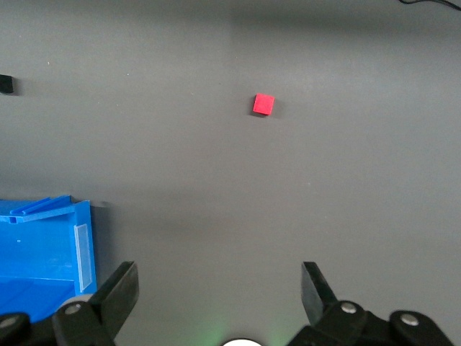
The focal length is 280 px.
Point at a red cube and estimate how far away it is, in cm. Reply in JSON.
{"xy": [263, 104], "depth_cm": 54.8}
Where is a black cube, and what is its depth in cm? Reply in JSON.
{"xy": [6, 83], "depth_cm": 60.2}
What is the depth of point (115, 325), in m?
0.124
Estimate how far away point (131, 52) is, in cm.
58.3
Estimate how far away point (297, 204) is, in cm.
62.2
